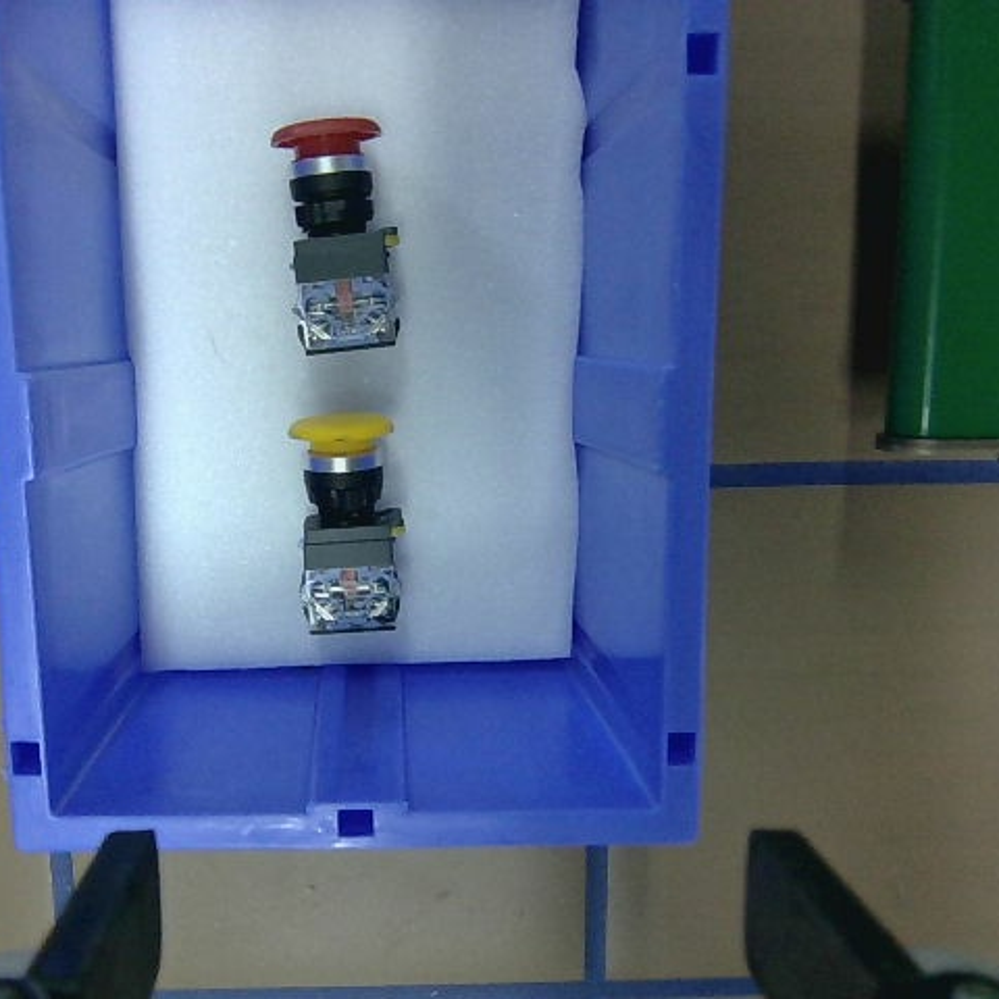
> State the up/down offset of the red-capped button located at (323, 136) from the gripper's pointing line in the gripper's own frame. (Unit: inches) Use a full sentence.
Measured in the wrist cam image, the red-capped button located at (323, 136)'s vertical distance from the end effector's aim line is 6.3 in up.
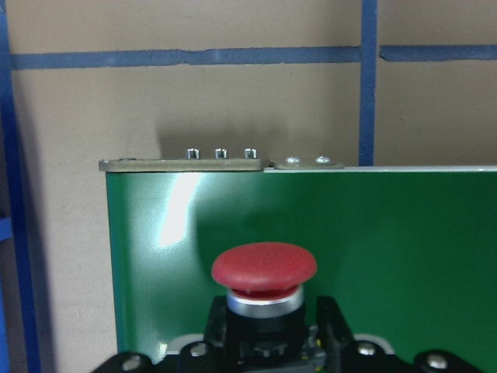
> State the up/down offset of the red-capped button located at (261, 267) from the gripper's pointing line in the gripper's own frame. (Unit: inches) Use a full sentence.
Measured in the wrist cam image, the red-capped button located at (261, 267)'s vertical distance from the end effector's aim line is 1.0 in up.
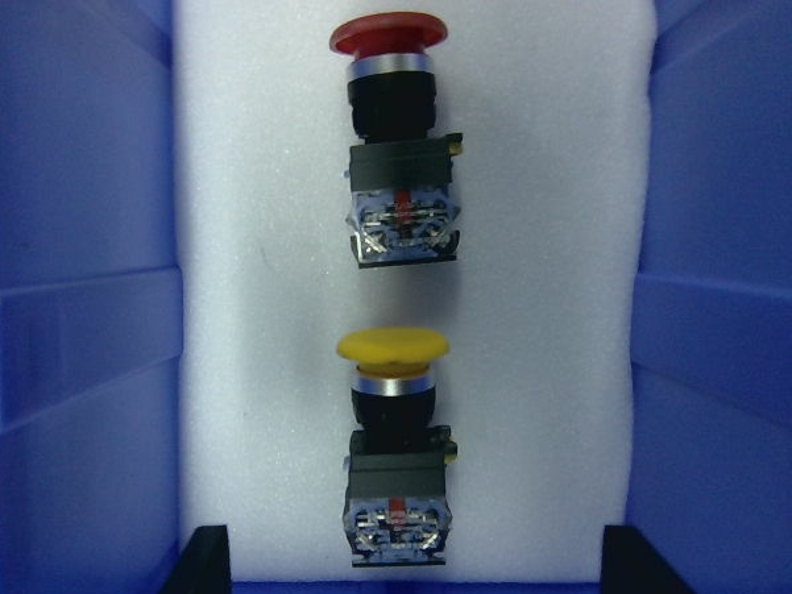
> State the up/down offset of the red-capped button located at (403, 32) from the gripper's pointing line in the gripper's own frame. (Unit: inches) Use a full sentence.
Measured in the wrist cam image, the red-capped button located at (403, 32)'s vertical distance from the end effector's aim line is 5.6 in up.
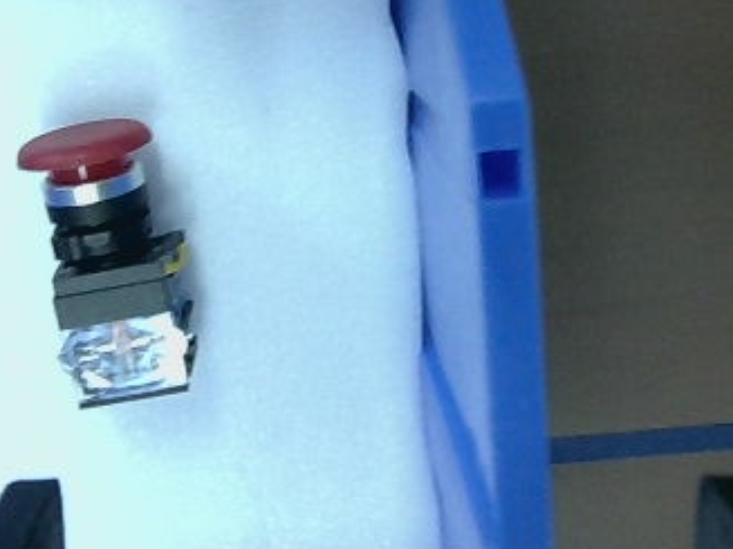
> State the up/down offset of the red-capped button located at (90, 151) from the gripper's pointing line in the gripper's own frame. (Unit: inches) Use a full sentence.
Measured in the wrist cam image, the red-capped button located at (90, 151)'s vertical distance from the end effector's aim line is 1.5 in up.
